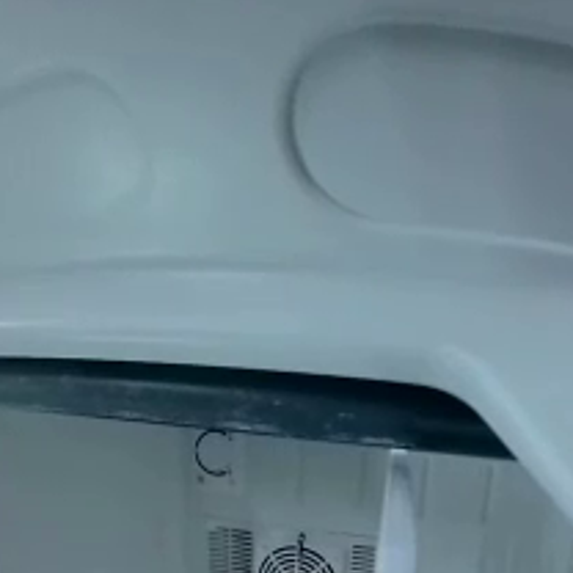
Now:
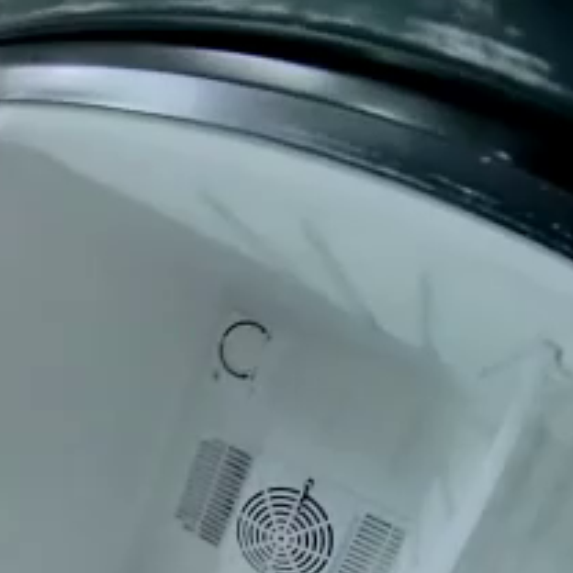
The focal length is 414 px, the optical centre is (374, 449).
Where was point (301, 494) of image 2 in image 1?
[298, 548]
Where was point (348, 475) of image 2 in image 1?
[328, 520]
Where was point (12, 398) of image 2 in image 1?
[63, 568]
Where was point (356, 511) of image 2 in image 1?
[345, 545]
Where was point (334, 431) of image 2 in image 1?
[305, 492]
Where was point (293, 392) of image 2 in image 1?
[263, 473]
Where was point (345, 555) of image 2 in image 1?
out of view
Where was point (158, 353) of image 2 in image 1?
[150, 483]
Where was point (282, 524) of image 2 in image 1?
out of view
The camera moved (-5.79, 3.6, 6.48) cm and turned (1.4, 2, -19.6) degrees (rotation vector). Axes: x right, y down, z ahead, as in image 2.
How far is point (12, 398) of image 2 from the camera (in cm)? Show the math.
In image 1: (63, 568)
Lens distortion: too large to triangulate
Depth ≈ 17.2 cm
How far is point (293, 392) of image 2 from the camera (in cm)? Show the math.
In image 1: (263, 473)
Lens distortion: small
Corrected for the turn = (263, 473) rotated by (-1.4, -2, 19.6) degrees = (244, 442)
Parallax in y = 442 - 392 = 50 px
Pixels from centre = 442 - 449 = -7 px
Depth = (focal length * move down - pixels from centre * move ahead) / parallax = (414 * 3.6 - (-7) * 6.48) / 50 = (1490.4 - (-45.36)) / 50 = 1535.76 / 50 = 30.7 cm
